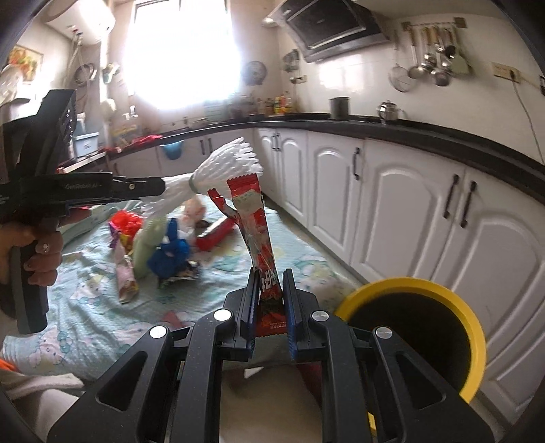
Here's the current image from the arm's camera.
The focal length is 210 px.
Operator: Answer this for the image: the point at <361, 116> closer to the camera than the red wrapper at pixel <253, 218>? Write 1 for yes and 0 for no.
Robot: 0
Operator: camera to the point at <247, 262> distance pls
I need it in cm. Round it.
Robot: About 32 centimetres
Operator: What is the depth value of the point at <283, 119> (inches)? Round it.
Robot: About 50 inches
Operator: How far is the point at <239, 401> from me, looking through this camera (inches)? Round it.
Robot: About 8 inches
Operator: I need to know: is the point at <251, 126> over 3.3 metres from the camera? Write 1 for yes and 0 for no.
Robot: 0
